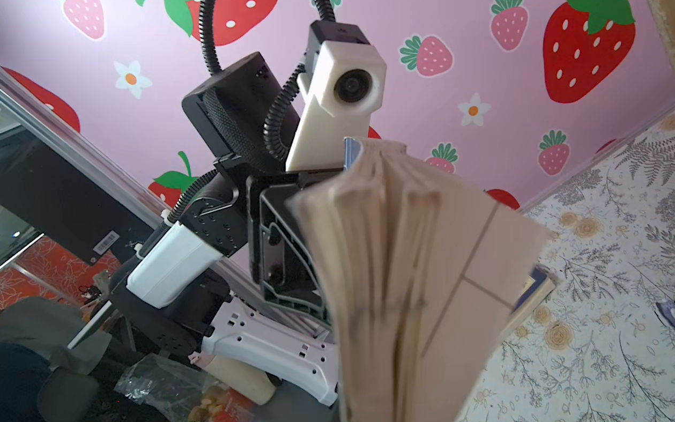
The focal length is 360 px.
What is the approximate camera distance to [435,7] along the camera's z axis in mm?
570

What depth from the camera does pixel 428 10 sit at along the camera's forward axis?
574 mm

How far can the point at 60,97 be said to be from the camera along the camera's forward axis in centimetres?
71.3

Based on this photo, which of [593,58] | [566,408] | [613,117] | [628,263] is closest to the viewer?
[566,408]

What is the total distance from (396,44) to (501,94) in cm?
21.6

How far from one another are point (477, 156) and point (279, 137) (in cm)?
53.7

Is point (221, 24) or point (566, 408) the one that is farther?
point (221, 24)

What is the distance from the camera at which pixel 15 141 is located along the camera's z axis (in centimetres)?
80.6

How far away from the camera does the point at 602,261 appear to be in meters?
0.495

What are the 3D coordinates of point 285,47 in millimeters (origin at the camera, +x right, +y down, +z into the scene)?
(-87, -269, 629)

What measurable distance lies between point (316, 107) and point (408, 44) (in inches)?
18.92

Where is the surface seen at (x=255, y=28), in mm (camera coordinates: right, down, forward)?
(-136, -293, 618)

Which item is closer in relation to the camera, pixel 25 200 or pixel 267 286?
pixel 267 286

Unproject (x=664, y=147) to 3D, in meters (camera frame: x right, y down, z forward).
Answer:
(0.547, -0.098, 0.525)

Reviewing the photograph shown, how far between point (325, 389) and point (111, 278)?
0.957ft

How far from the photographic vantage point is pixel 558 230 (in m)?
0.587

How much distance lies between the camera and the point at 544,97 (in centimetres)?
62.3

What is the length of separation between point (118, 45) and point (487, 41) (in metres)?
0.638

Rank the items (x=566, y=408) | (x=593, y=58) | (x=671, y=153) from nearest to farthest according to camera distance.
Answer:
(x=566, y=408) → (x=671, y=153) → (x=593, y=58)

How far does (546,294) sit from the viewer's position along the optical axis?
21.00 inches

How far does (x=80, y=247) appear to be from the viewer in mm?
895

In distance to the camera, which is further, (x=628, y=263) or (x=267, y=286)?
(x=628, y=263)

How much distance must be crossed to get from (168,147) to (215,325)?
38.1 cm
